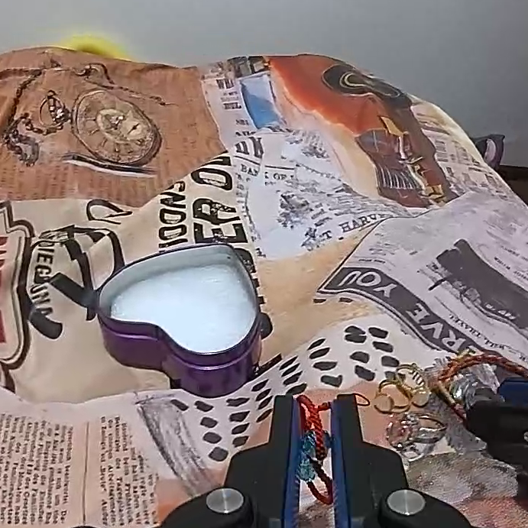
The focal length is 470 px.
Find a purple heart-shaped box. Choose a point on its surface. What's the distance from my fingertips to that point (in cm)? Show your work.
Where the fingertips would meet: at (317, 414), depth ≈ 13.1 cm
Purple heart-shaped box: at (178, 312), depth ≈ 26.9 cm
Forward = object depth - fingertip depth = 26.9 - 13.1 = 13.8 cm
Right of the fingertips ≈ -8.2 cm
Down from the fingertips ≈ -2.3 cm
Total distance = √(forward² + right² + down²) = √(13.8² + (-8.2)² + (-2.3)²) = 16.2 cm
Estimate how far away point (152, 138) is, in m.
0.568
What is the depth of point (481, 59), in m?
1.618
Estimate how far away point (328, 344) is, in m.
0.248
